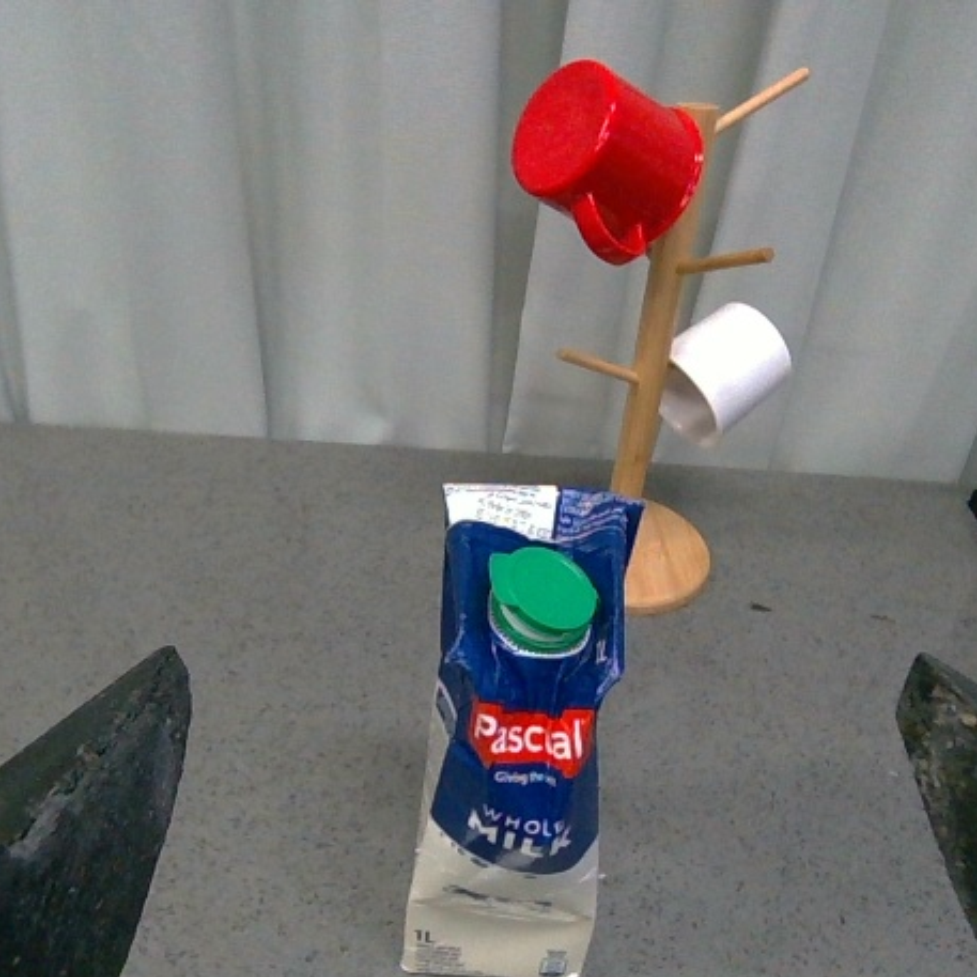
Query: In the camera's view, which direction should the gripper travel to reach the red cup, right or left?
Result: right
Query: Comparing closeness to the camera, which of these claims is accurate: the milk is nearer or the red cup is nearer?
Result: the milk is nearer
